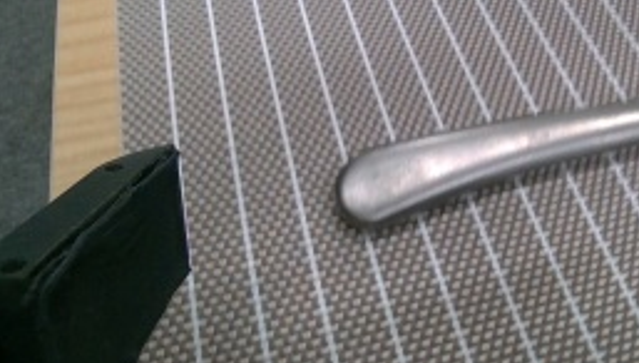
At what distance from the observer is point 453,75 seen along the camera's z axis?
140 millimetres

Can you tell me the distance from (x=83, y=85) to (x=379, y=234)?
0.085 metres

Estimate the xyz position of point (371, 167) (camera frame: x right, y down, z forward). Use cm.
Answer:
(1.2, -0.3, 12.1)

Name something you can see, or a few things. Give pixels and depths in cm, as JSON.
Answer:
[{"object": "placemat", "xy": [359, 1], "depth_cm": 15.3}]

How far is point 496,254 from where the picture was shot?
11.7cm

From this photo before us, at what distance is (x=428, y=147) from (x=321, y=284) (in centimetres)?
3.9

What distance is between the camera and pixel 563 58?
0.140 m

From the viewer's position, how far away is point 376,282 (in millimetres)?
116

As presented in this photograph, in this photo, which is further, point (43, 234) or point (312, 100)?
point (312, 100)

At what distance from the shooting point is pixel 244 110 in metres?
0.138

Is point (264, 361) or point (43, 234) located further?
point (264, 361)

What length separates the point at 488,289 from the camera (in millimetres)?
114

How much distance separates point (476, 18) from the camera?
14.8cm

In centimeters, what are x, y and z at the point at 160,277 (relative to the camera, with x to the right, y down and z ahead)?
(-2.3, 1.4, 8.5)

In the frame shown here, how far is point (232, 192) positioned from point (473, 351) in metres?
0.063

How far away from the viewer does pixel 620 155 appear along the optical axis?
0.414 ft

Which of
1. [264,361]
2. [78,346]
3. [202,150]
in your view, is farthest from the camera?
[202,150]
